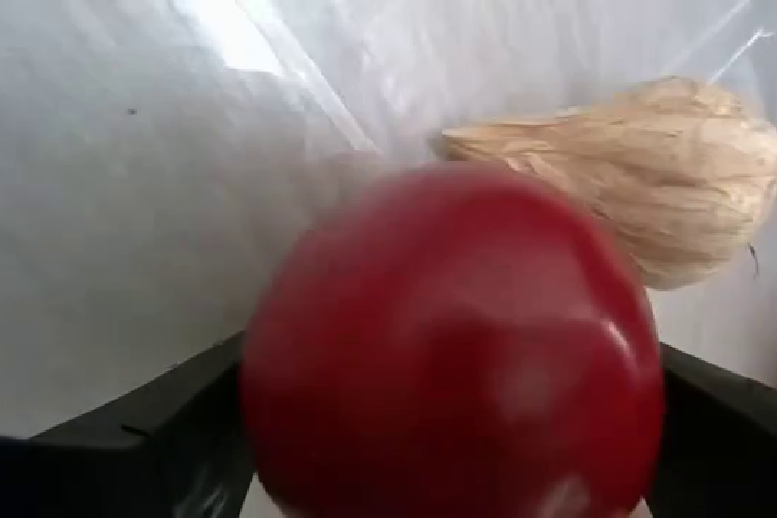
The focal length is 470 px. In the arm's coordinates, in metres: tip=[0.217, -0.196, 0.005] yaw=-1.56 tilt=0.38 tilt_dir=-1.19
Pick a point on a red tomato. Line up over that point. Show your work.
Red tomato: pixel (452, 374)
Where the gripper would land: (437, 341)
Offset right in the picture ~ -0.019 m, after correcting for the viewing angle (in raw pixels, the point is right of the landing spot)
Offset up in the picture ~ 0.014 m, after correcting for the viewing angle (in raw pixels, the point is below the landing spot)
Picture right, in the arm's axes = (cos(yaw), sin(yaw)) = (cos(-1.56), sin(-1.56)) = (0.011, -1.000)
Picture up, in the arm's axes = (-sin(yaw), cos(yaw)) = (1.000, 0.011)
Move = offset right * picture right + offset up * picture up = -0.019 * (0.011, -1.000) + 0.014 * (1.000, 0.011) = (0.014, 0.019) m
New position = tip + move = (0.217, -0.196) + (0.014, 0.019) = (0.231, -0.177) m
Distance to move = sqrt(0.014**2 + 0.019**2) = 0.024 m
Lined up before moving (within 0.02 m)? 0.024 >= 0.02, so no
